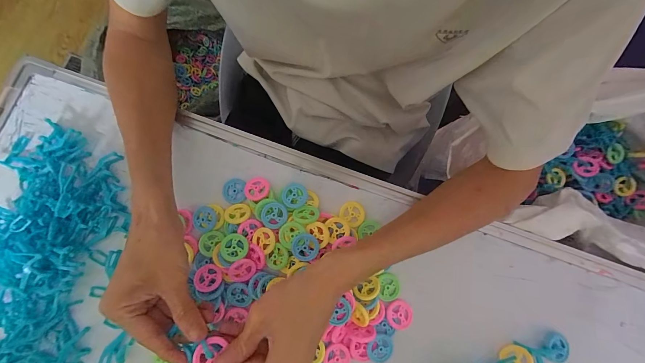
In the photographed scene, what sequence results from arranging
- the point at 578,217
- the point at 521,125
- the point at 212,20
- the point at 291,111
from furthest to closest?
1. the point at 212,20
2. the point at 291,111
3. the point at 578,217
4. the point at 521,125

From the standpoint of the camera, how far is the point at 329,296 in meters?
0.231

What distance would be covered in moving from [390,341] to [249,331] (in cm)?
16.1

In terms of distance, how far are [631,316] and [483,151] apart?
23.8 centimetres

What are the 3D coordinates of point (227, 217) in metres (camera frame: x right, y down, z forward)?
(-0.109, 0.041, 0.321)

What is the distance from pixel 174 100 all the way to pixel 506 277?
0.445 meters

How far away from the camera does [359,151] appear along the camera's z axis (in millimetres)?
450

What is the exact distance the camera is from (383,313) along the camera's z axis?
30.6 centimetres

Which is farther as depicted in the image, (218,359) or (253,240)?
(253,240)

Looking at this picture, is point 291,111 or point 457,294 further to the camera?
point 291,111

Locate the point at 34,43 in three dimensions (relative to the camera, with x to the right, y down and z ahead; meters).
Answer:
(-0.935, -0.450, 0.910)

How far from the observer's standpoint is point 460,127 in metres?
0.452

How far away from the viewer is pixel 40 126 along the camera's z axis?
355 millimetres

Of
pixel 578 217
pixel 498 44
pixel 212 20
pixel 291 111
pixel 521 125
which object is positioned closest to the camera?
pixel 498 44

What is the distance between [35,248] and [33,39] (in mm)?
1030

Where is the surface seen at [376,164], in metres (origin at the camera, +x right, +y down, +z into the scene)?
(0.089, -0.027, 0.464)

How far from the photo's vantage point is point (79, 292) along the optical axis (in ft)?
1.041

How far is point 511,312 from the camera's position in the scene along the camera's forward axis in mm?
318

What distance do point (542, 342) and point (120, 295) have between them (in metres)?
0.418

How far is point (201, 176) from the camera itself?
341 mm

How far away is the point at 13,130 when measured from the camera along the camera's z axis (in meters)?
0.353

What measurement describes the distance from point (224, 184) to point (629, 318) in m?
0.485

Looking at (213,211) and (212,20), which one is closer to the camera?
(213,211)
